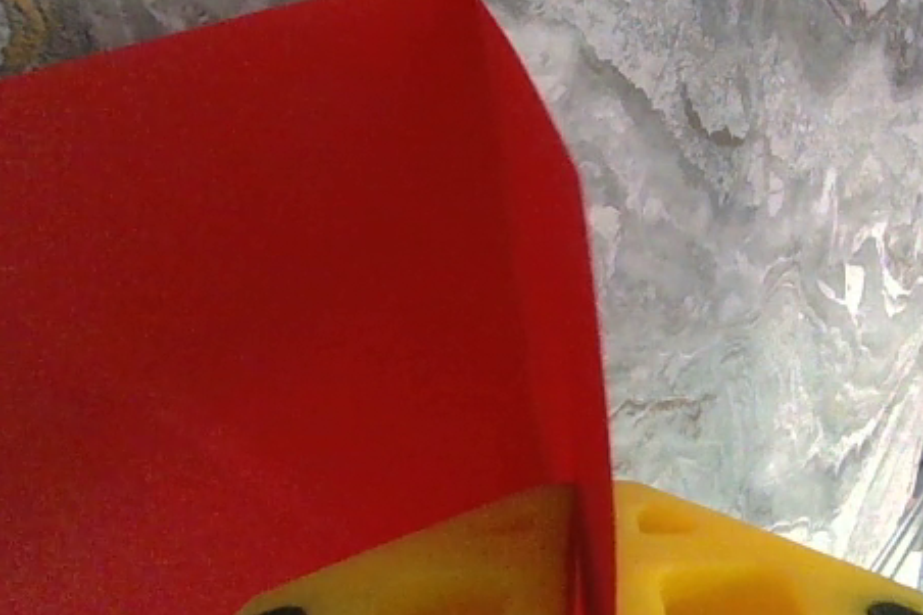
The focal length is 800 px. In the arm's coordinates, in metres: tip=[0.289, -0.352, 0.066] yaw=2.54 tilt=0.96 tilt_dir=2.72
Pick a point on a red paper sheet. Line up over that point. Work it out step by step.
Red paper sheet: pixel (250, 289)
Spot straight below the gripper: (343, 414)
Gap right in the image ≈ -0.011 m
Gap up in the image ≈ 0.023 m
Image right, in the arm's axes = (cos(yaw), sin(yaw)) = (cos(2.54), sin(2.54)) = (-0.824, 0.566)
Image up, in the arm's axes = (-sin(yaw), cos(yaw)) = (-0.566, -0.824)
Move = gap right · image right + gap up · image up = -0.011 · (-0.824, 0.566) + 0.023 · (-0.566, -0.824) = (-0.004, -0.025) m
New position = tip + move = (0.289, -0.352) + (-0.004, -0.025) = (0.285, -0.377) m
Distance to move = √((-0.004)² + (-0.025)²) = 0.025 m
Lined up before moving (within 0.02 m)? 0.025 ≥ 0.02, so no
